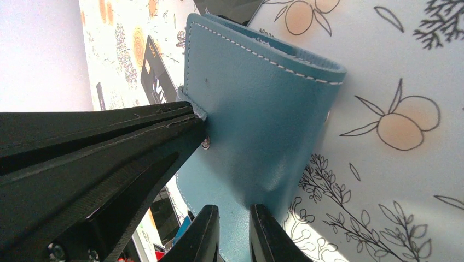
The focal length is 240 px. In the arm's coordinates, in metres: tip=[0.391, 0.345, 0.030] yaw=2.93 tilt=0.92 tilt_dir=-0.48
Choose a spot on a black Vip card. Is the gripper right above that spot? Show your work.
Black Vip card: at (155, 79)
Spot straight below the gripper: (246, 212)
Error right in the image ≈ -0.129 m
Error up in the image ≈ 0.055 m
Image right, in the arm's axes = (cos(yaw), sin(yaw)) = (cos(2.93), sin(2.93)) = (-0.978, 0.210)
Image up, in the arm's axes = (-sin(yaw), cos(yaw)) = (-0.210, -0.978)
Move = error right × image right + error up × image up = -0.129 × (-0.978, 0.210) + 0.055 × (-0.210, -0.978) = (0.115, -0.081) m
New position = tip + move = (0.391, 0.345) + (0.115, -0.081) = (0.506, 0.264) m
Length of the move = √(0.115² + (-0.081)²) = 0.141 m
Lined up (within 0.02 m)? 0.141 ≥ 0.02, so no
